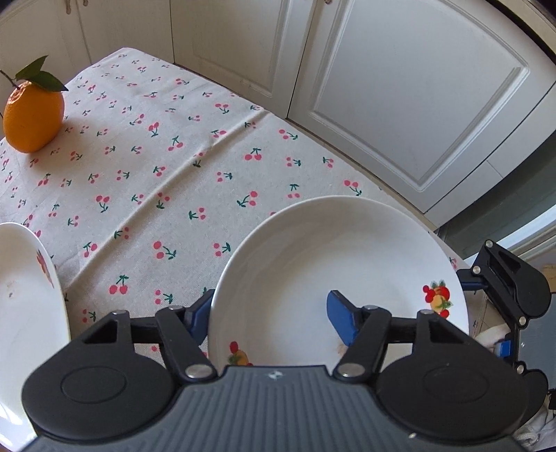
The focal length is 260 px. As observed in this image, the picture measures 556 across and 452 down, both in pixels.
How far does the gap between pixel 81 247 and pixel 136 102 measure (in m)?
0.17

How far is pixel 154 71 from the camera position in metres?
0.26

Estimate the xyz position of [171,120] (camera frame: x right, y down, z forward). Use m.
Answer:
(-0.100, -0.109, 0.218)

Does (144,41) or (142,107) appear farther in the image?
(144,41)

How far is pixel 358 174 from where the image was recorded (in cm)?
22.7

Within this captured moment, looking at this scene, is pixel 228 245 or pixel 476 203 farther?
pixel 476 203

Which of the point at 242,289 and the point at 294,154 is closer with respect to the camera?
the point at 242,289

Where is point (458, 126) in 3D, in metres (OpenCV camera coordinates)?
(0.463, -0.273, 0.492)

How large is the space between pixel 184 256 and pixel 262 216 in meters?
0.06

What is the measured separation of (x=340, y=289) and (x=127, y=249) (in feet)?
0.50

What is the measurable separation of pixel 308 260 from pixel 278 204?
5.6cm

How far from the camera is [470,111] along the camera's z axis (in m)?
0.44

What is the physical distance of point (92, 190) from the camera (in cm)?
18.1

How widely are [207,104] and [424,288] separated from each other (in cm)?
26.1

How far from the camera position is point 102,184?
0.18 meters

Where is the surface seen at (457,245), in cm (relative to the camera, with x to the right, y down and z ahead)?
(59.6, 4.0, 69.2)

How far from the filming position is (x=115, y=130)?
0.21 m

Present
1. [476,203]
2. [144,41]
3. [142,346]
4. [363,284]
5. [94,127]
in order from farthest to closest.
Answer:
[144,41]
[476,203]
[94,127]
[363,284]
[142,346]

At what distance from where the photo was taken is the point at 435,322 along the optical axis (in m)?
0.08

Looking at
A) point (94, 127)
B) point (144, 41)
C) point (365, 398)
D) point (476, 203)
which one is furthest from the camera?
point (144, 41)

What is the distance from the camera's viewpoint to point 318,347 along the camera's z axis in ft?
0.49

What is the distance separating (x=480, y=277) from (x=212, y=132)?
0.871 ft

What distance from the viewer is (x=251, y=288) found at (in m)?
0.14
